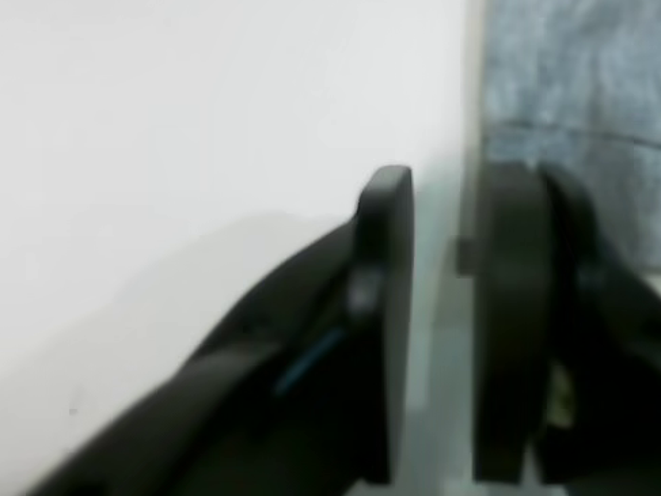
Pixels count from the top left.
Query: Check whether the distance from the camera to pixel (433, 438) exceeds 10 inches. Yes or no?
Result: No.
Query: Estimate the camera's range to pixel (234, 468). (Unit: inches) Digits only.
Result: 3.0
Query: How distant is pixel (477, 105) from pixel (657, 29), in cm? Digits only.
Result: 4.9
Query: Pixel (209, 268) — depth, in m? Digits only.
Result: 0.156
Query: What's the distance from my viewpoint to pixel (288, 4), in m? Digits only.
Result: 0.152
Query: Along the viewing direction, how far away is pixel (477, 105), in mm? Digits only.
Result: 161
